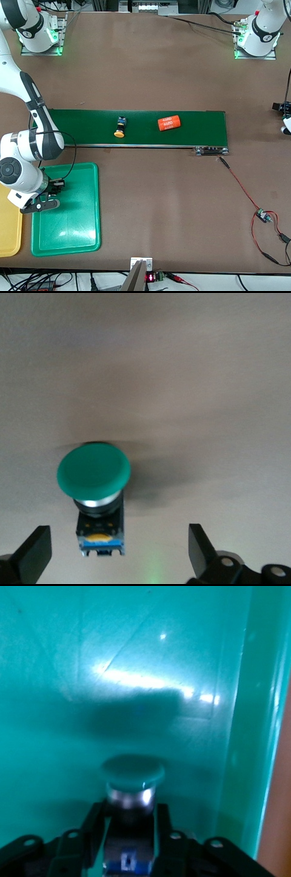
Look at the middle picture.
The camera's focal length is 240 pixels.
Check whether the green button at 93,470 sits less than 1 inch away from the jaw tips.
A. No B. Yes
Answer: A. No
